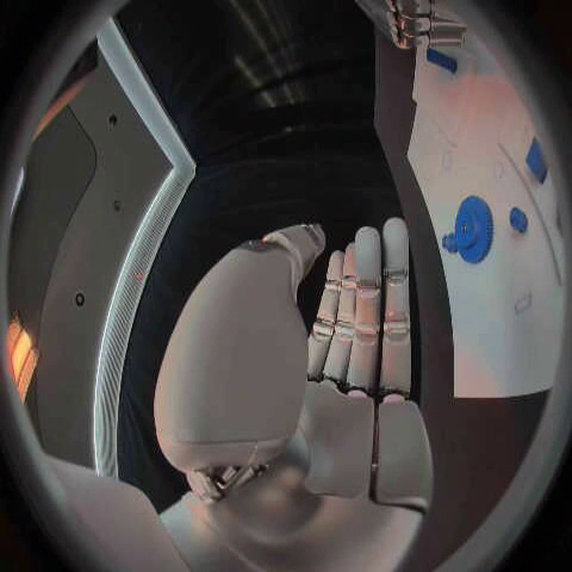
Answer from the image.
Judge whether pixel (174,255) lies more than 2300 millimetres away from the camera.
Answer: Nope
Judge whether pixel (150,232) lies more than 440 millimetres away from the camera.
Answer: Yep
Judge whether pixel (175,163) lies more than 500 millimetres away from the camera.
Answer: Yep
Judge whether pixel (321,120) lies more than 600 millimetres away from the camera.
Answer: Yep
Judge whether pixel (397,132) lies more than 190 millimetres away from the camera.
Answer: Yep
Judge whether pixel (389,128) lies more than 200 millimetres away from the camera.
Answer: Yep
